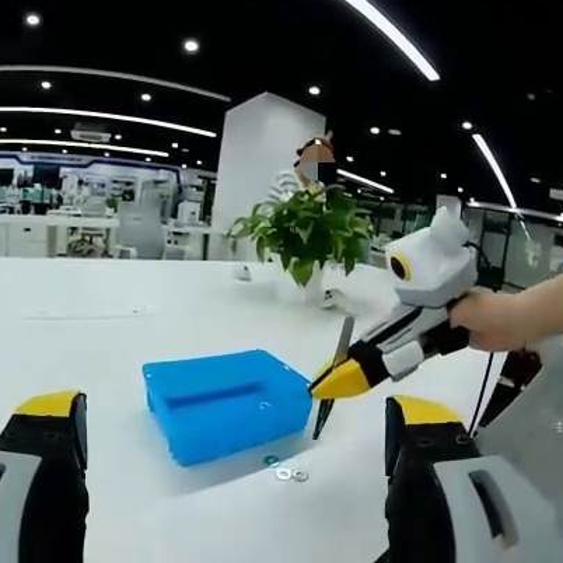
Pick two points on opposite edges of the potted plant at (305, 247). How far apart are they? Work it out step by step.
Physical span ≈ 25.2 cm
Endpoints: (291, 197), (316, 283)
Apparent span = √((316 - 291)² + (283 - 197)²) = 90 px
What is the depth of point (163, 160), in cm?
492.9
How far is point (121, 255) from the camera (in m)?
2.140
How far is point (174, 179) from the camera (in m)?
4.770
